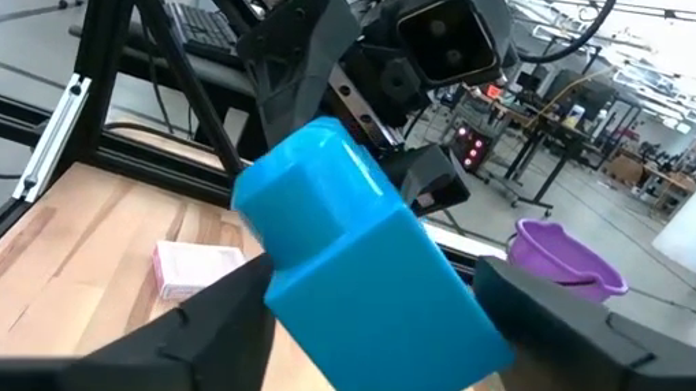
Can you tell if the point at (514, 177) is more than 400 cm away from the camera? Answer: Yes.
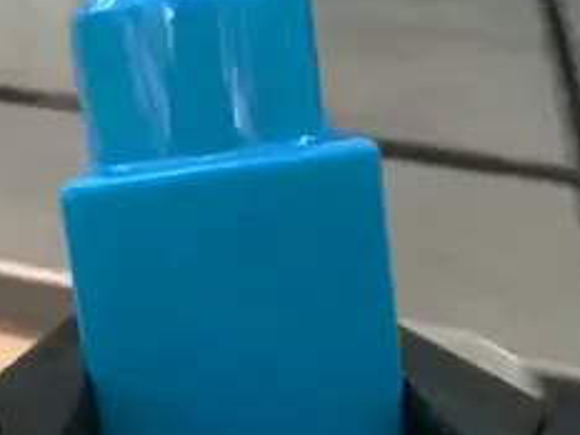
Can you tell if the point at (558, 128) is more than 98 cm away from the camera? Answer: Yes.
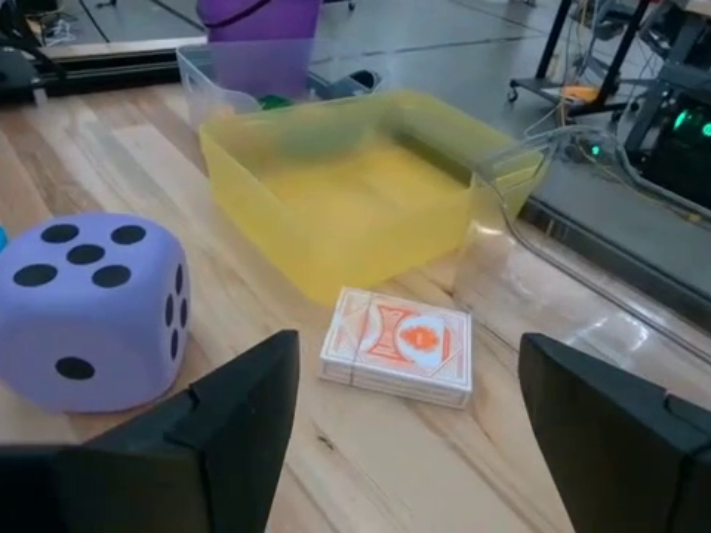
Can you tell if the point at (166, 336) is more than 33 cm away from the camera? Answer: No.
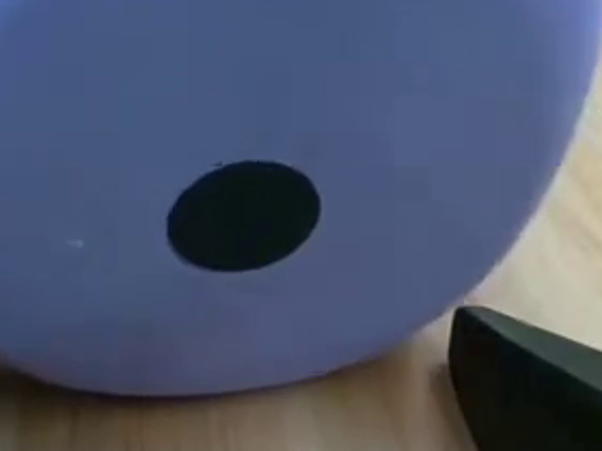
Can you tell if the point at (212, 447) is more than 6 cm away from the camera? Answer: Yes.
